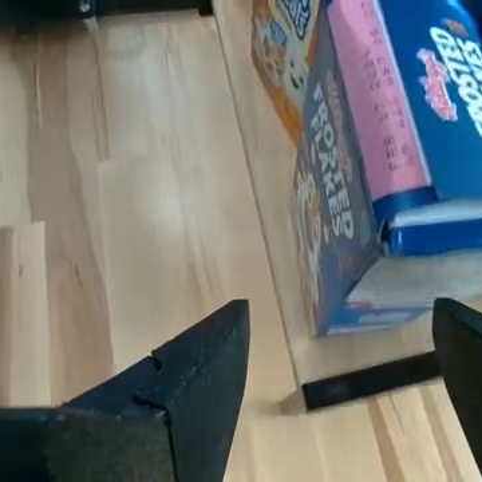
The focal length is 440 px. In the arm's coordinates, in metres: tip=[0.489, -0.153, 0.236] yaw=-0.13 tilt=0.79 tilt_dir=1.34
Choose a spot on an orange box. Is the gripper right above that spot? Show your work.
Orange box: at (289, 39)
Spot straight below the gripper: (308, 369)
Error right in the picture ≈ -0.015 m
Error up in the picture ≈ 0.131 m
Picture right, in the arm's axes = (cos(yaw), sin(yaw)) = (cos(-0.13), sin(-0.13)) = (0.992, -0.130)
Picture up, in the arm's axes = (-sin(yaw), cos(yaw)) = (0.130, 0.992)
Move = error right × picture right + error up × picture up = -0.015 × (0.992, -0.130) + 0.131 × (0.130, 0.992) = (0.002, 0.132) m
Goal = tip + move = (0.489, -0.153) + (0.002, 0.132) = (0.491, -0.021) m
Distance to move = √(0.002² + 0.132²) = 0.132 m
Lined up (within 0.02 m)? 0.132 ≥ 0.02, so no
